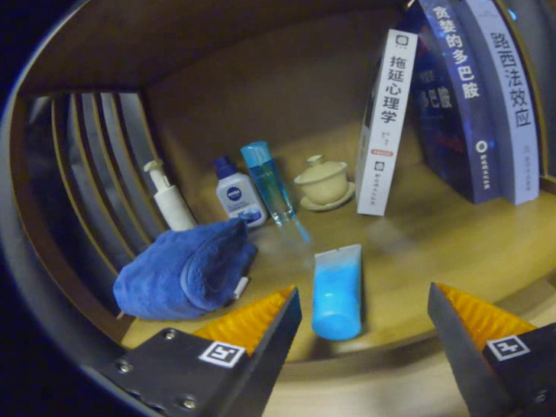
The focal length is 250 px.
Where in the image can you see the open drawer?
(359, 407)

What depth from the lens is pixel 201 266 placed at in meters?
0.21

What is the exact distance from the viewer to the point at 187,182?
1.545 feet

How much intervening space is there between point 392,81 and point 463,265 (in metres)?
0.22

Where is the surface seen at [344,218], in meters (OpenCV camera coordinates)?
(0.085, 0.016, 0.318)

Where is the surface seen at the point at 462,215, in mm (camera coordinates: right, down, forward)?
(185, 11, 205)

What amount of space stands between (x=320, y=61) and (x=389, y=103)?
0.22m

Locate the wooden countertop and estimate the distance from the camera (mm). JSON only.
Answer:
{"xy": [481, 247], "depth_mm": 153}

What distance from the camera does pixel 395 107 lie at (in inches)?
8.80

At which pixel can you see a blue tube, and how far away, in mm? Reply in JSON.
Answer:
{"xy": [337, 290], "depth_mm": 153}

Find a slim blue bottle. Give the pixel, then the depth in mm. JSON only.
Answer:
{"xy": [269, 183], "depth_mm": 367}

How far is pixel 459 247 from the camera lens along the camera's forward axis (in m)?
0.17

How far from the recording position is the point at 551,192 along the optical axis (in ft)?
0.47

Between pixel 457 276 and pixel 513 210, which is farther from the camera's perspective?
pixel 513 210

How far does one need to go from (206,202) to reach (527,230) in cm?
49.5

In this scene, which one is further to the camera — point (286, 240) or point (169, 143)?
point (169, 143)

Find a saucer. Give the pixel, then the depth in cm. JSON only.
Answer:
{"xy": [331, 205], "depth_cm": 34.4}

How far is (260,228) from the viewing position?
0.40 m

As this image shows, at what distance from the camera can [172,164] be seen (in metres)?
0.46

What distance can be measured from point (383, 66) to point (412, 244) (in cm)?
21.7

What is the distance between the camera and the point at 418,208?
0.26 m

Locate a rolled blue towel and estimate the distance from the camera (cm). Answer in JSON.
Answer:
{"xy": [185, 270], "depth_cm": 21.2}

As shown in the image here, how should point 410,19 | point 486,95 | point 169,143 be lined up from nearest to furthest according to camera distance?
point 486,95 → point 410,19 → point 169,143
